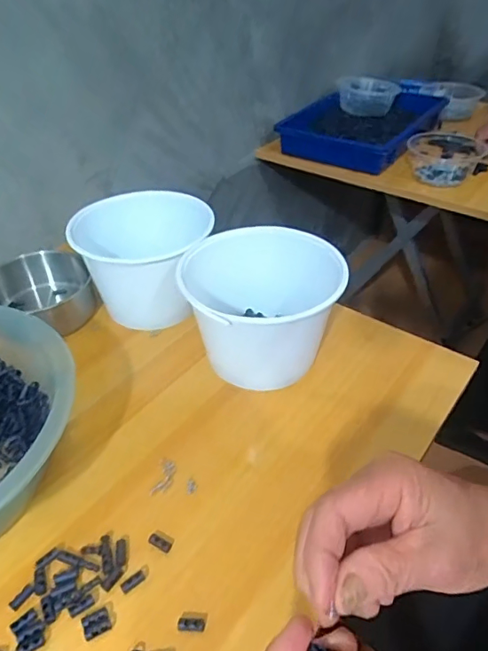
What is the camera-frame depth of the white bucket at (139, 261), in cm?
60.7
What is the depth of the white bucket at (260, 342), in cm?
53.3
